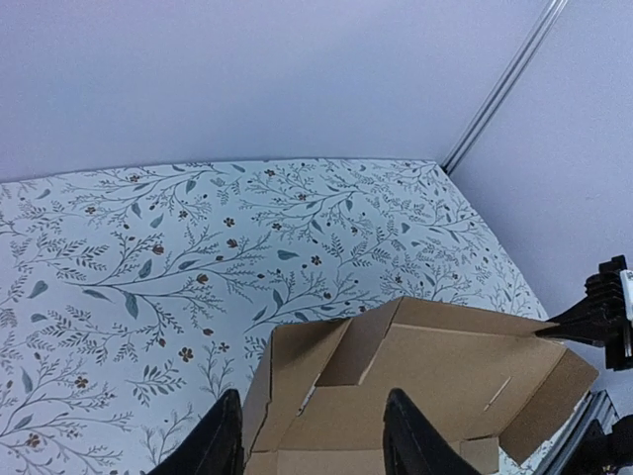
[INFO] gripper advance needed to reach the cardboard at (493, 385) (meters): 0.153
[INFO] the cardboard L/R of the gripper: right
